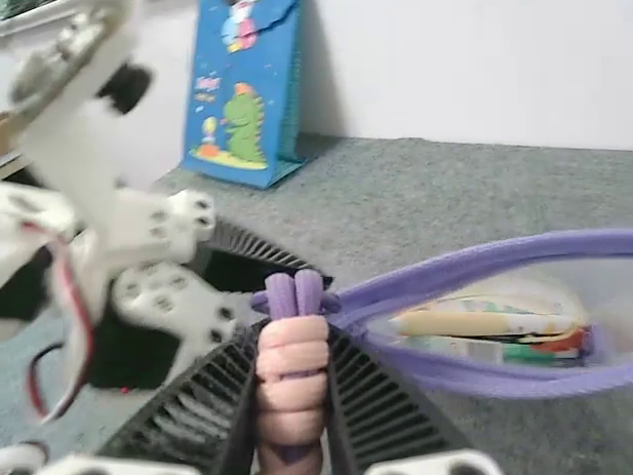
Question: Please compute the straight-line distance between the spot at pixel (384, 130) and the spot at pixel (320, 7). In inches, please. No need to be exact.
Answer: 7 inches.

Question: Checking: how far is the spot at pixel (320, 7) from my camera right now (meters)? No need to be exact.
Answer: 0.56 meters.

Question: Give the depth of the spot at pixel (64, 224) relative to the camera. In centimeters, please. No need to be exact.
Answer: 15 centimeters.

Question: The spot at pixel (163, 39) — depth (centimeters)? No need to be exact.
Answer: 77 centimeters.

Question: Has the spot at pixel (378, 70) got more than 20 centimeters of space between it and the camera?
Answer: Yes.

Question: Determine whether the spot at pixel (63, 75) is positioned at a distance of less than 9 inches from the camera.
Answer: Yes.

